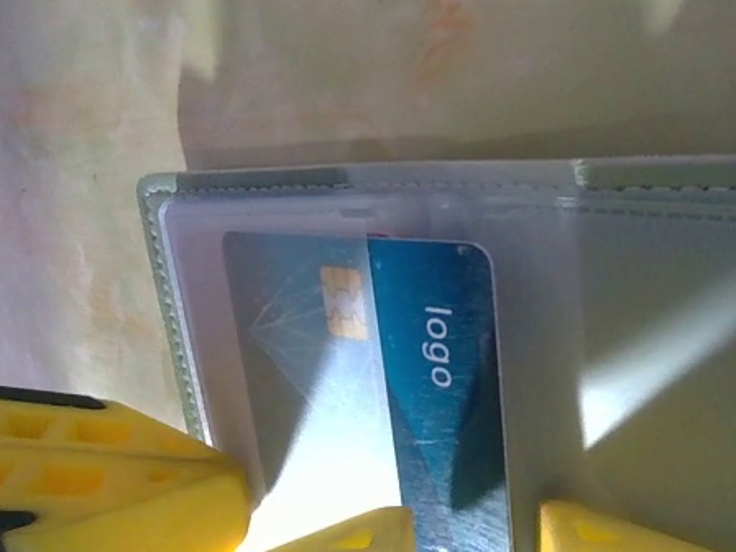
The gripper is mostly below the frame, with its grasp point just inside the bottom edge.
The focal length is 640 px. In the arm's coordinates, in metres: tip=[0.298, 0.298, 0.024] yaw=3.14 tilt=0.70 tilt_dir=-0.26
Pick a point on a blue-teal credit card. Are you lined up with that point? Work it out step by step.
Blue-teal credit card: at (401, 308)
Where the gripper would land, going straight down: (477, 532)
Offset right in the picture: about -0.009 m
Offset up in the picture: about 0.034 m
Picture right, in the arm's axes = (cos(yaw), sin(yaw)) = (cos(3.14), sin(3.14)) = (-1.000, 0.002)
Picture up, in the arm's axes = (-sin(yaw), cos(yaw)) = (-0.002, -1.000)
Move = offset right * picture right + offset up * picture up = -0.009 * (-1.000, 0.002) + 0.034 * (-0.002, -1.000) = (0.009, -0.034) m
Goal = tip + move = (0.298, 0.298) + (0.009, -0.034) = (0.307, 0.264) m
Length of the move = sqrt(0.009^2 + (-0.034)^2) = 0.035 m
Lined up (within 0.02 m)? 0.035 >= 0.02, so no
